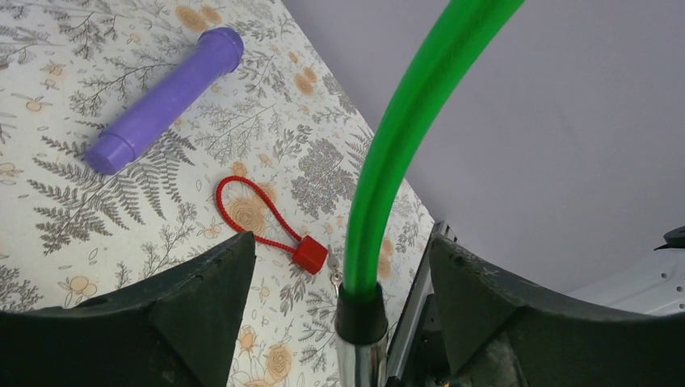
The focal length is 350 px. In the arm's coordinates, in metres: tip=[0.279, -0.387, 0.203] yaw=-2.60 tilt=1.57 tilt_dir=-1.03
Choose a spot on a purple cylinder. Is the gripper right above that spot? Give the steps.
Purple cylinder: at (165, 101)
Spot straight below the gripper: (157, 339)
Gap right in the image ≈ -0.073 m (measured in the arm's xy plane; from this camera angle, the point appears right of the landing spot)
Gap up in the image ≈ 0.184 m
Image right, in the arm's axes = (cos(yaw), sin(yaw)) = (cos(-2.60), sin(-2.60)) = (-0.857, -0.516)
Image up, in the arm's axes = (-sin(yaw), cos(yaw)) = (0.516, -0.857)
Move = gap right × image right + gap up × image up = -0.073 × (-0.857, -0.516) + 0.184 × (0.516, -0.857) = (0.158, -0.120) m
Target = tip + move = (0.279, -0.387) + (0.158, -0.120) = (0.437, -0.507) m
Length of the move = √(0.158² + (-0.120)²) = 0.198 m
Lined up (within 0.02 m)? 0.198 ≥ 0.02, so no
